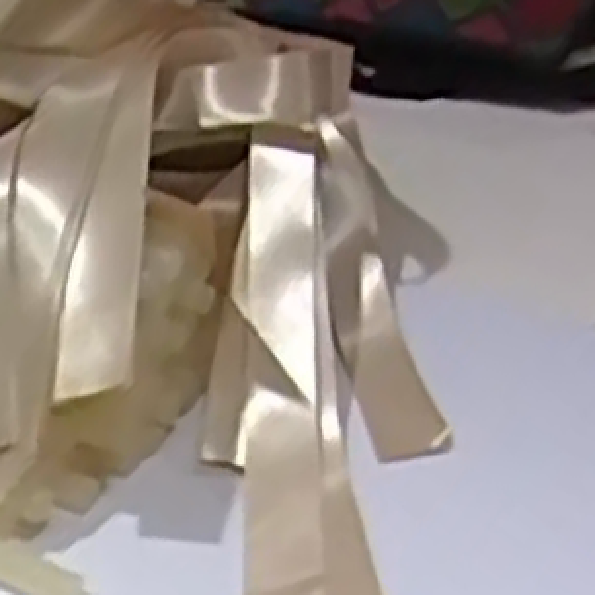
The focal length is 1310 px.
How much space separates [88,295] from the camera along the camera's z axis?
42.8cm

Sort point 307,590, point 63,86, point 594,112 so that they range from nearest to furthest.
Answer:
point 307,590, point 63,86, point 594,112

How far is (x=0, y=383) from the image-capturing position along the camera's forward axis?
42.5cm

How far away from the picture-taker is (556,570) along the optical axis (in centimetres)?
40.5

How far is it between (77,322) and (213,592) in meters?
0.096

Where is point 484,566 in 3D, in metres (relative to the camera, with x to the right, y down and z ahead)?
(0.059, 0.084, 0.410)

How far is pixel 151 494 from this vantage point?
0.445m

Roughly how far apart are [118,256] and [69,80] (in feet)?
0.311

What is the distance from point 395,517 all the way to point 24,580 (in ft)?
0.390

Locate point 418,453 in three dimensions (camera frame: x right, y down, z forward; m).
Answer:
(0.043, 0.055, 0.460)

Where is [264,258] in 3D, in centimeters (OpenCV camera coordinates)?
(-1.2, -1.5, 49.5)

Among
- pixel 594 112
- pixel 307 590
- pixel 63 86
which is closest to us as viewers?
pixel 307 590

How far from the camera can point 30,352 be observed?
42.7 centimetres

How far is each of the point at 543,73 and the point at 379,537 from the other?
1.144 ft

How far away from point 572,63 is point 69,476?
0.392m

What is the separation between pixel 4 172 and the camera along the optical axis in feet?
1.500

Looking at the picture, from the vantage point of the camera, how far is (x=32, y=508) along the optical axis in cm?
42.6

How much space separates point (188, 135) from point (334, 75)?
64 millimetres

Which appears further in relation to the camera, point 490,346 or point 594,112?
point 594,112

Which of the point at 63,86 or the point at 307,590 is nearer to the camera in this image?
the point at 307,590

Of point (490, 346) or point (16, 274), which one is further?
point (490, 346)

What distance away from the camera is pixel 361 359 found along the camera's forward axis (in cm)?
49.9

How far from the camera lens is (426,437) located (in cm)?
46.7
